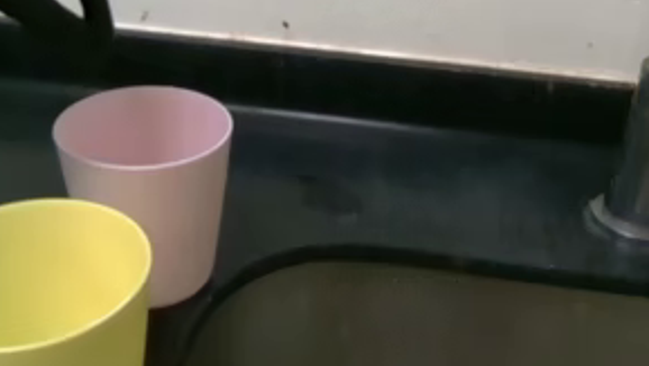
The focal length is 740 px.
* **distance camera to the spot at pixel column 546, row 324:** 372 millimetres.
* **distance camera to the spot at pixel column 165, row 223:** 306 millimetres.
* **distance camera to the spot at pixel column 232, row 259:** 368 millimetres.
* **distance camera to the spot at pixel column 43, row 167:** 428 millimetres.
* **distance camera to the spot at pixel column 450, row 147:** 469 millimetres.
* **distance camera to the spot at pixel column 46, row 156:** 439 millimetres.
